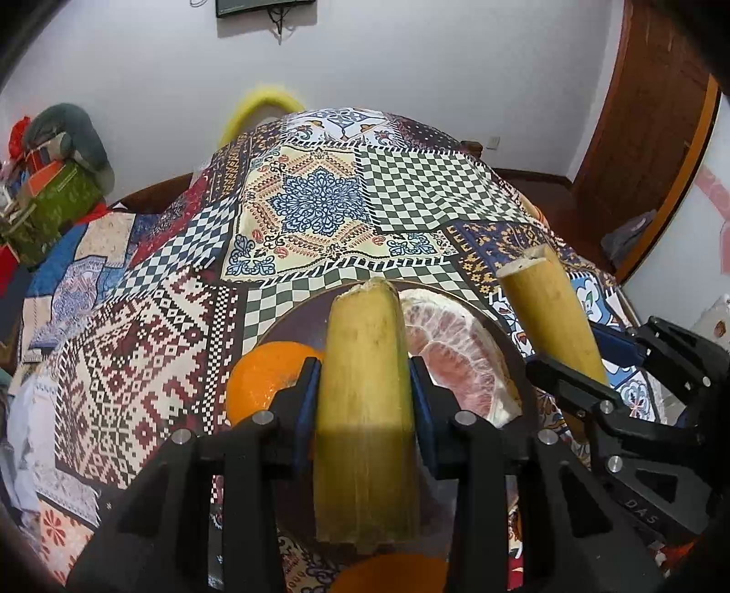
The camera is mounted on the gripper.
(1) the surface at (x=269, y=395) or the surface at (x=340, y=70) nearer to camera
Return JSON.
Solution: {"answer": "surface at (x=269, y=395)"}
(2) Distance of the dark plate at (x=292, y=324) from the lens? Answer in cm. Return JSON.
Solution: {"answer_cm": 17.9}
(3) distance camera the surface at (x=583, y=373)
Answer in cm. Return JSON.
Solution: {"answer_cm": 9.9}
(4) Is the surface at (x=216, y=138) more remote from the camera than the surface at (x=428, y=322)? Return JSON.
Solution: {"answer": true}
